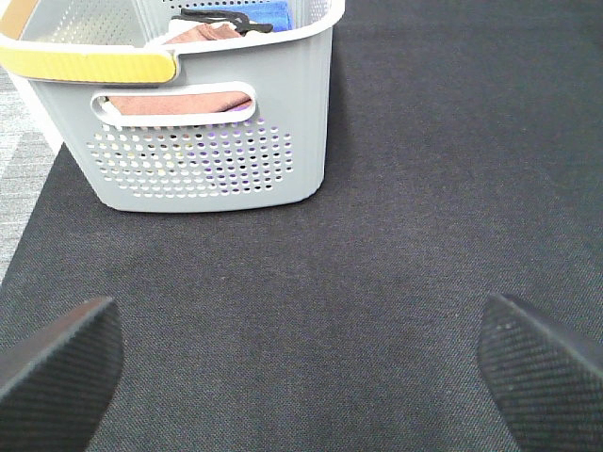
How far is pixel (375,336) away from pixel (157,234) in millimeters? -> 216
How far is pixel (376,40) away from pixel (387,137) in millimeters? -> 193
How far is pixel (91,314) away from pixel (133,112) in millimeters? -> 279
How far does the camera sit from pixel (133,112) in millimeters? -> 349
